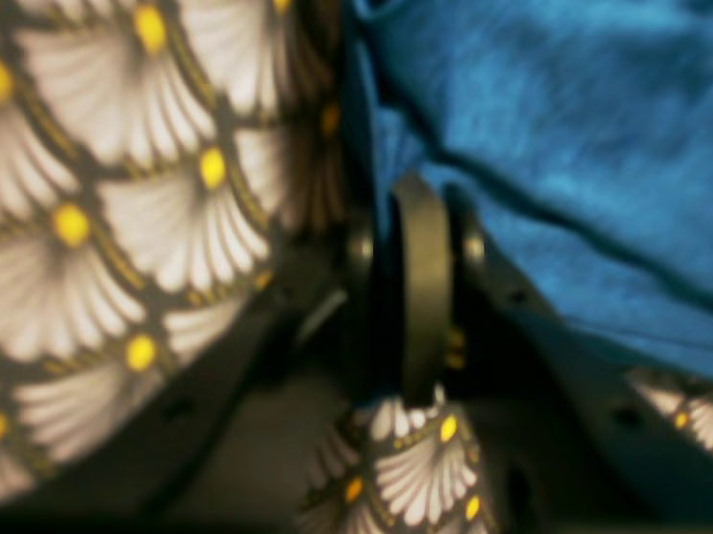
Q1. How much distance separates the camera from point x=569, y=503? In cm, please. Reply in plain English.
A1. About 6.3 centimetres from the camera.

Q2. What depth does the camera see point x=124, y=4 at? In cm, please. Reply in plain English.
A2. Maybe 10.3 centimetres.

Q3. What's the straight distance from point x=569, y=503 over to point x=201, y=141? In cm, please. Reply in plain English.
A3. 9.4 centimetres or so.

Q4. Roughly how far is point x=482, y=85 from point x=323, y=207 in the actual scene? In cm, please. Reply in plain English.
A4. Best guess: 4.9 centimetres.

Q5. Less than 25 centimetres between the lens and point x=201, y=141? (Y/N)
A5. Y.

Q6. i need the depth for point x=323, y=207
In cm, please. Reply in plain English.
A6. Somewhere near 12.1 centimetres.

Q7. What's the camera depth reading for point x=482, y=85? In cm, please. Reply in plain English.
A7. Its depth is about 12.3 centimetres.

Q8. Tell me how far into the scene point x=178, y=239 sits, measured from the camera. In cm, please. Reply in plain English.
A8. 11.2 centimetres, roughly.

